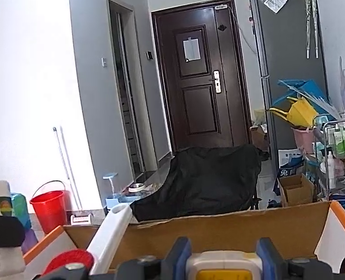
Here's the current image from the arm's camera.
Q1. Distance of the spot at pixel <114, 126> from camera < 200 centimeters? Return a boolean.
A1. false

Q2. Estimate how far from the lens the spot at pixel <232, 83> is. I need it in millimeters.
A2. 4535 millimeters

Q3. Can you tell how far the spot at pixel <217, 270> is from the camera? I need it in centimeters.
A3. 10.6 centimeters

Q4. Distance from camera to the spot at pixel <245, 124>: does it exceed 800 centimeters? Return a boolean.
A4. false

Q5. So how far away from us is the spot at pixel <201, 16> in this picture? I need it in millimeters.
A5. 4483 millimeters

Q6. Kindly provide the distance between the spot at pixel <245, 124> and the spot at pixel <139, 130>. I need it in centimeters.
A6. 150.3 centimeters

